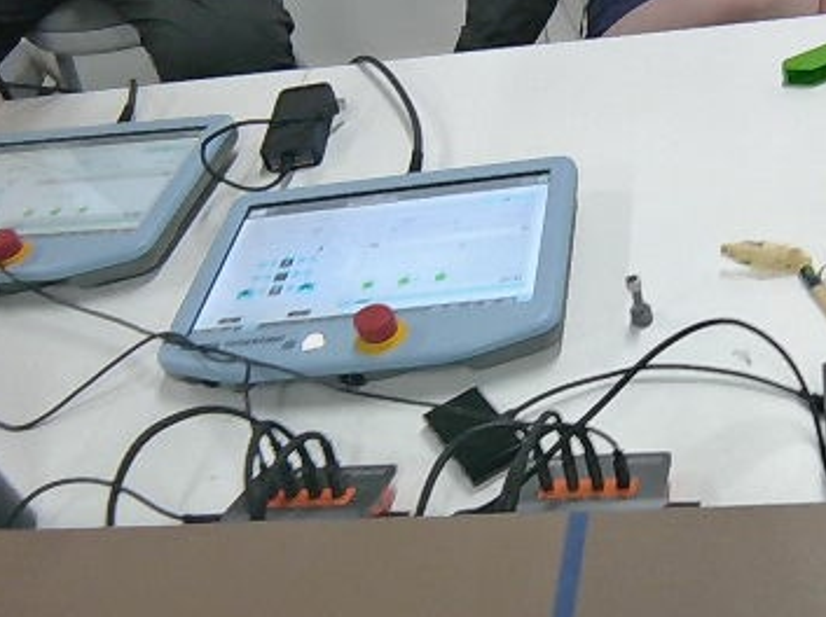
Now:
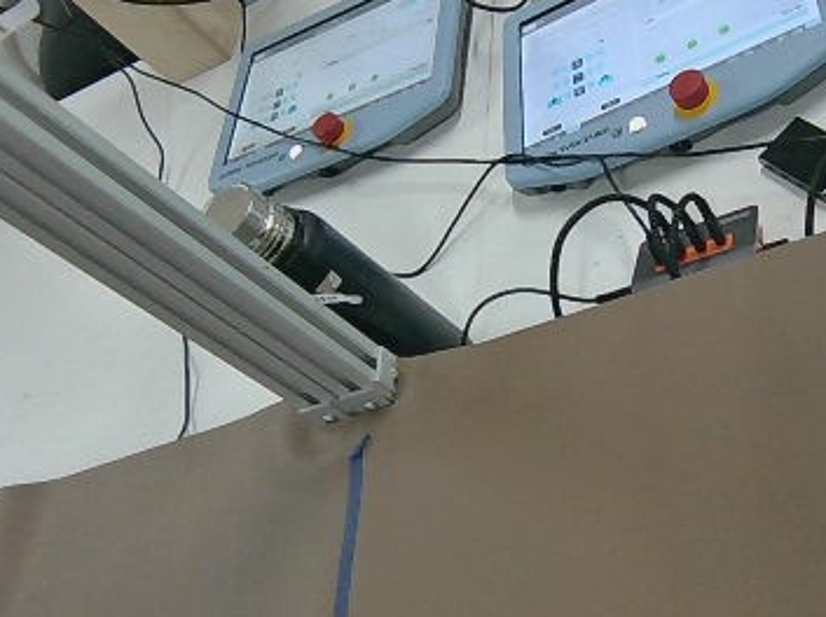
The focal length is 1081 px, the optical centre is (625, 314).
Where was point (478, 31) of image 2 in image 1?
[215, 201]
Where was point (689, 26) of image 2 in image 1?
[408, 263]
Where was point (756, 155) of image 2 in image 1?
[421, 413]
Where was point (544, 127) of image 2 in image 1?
[222, 315]
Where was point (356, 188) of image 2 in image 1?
[9, 316]
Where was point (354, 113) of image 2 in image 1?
[41, 238]
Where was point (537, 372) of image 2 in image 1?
[39, 585]
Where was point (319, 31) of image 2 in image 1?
[54, 147]
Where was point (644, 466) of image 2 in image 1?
out of view
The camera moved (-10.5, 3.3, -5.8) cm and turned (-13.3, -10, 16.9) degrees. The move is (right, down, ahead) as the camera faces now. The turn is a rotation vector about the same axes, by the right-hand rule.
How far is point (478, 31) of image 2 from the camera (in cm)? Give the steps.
In image 1: (215, 201)
Lens distortion: small
Corrected for the turn = (215, 201) rotated by (13.3, 10, -16.9) degrees = (355, 51)
Disparity in x = 355 − 478 = -123 px
Pixels from centre = 355 − 625 = -270 px
Depth = (focal length × move right − pixels from centre × move ahead) / disparity = (1081 × (-10.5) − (-270) × (-5.8)) / (-123) = (-11350.5 − 1566) / (-123) = -12916.5 / (-123) = 105.0 cm
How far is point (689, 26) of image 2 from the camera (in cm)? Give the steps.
In image 1: (408, 263)
Lens distortion: small
Corrected for the turn = (408, 263) rotated by (13.3, 10, -16.9) degrees = (551, 50)
Disparity in x = 551 − 689 = -138 px
Pixels from centre = 551 − 625 = -74 px
Depth = (focal length × move right − pixels from centre × move ahead) / disparity = (1081 × (-10.5) − (-74) × (-5.8)) / (-138) = (-11350.5 − 429.2) / (-138) = -11779.7 / (-138) = 85.4 cm
